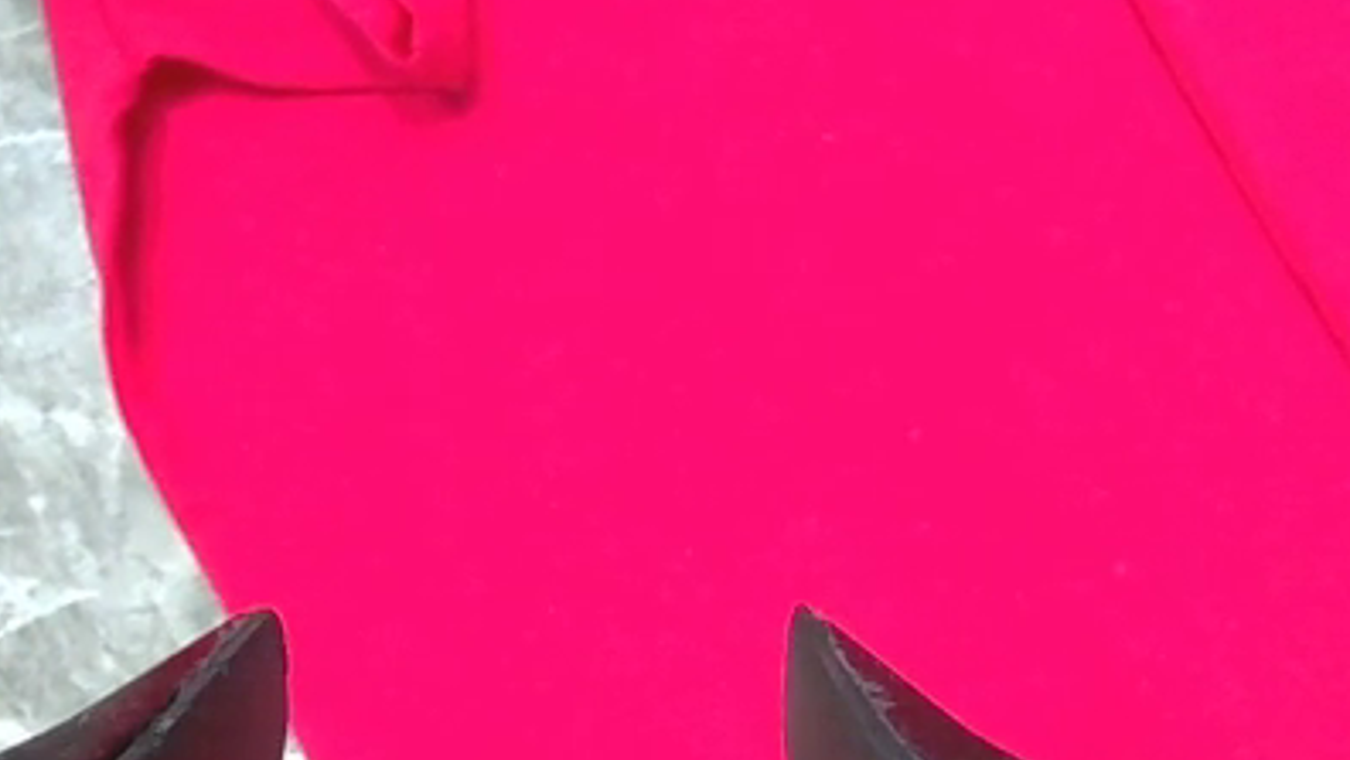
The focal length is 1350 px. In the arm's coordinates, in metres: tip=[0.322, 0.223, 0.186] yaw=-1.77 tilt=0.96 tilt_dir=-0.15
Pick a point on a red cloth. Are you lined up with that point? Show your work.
Red cloth: at (976, 165)
Spot straight below the gripper: (613, 619)
Error right in the picture ~ 0.086 m
Error up in the picture ~ 0.107 m
Picture right, in the arm's axes = (cos(yaw), sin(yaw)) = (cos(-1.77), sin(-1.77)) = (-0.198, -0.980)
Picture up, in the arm's axes = (-sin(yaw), cos(yaw)) = (0.980, -0.198)
Move = error right * picture right + error up * picture up = 0.086 * (-0.198, -0.980) + 0.107 * (0.980, -0.198) = (0.088, -0.105) m
Target = tip + move = (0.322, 0.223) + (0.088, -0.105) = (0.410, 0.118) m
Length of the move = sqrt(0.088**2 + (-0.105)**2) = 0.137 m
Lined up (within 0.02 m)? 0.137 >= 0.02, so no
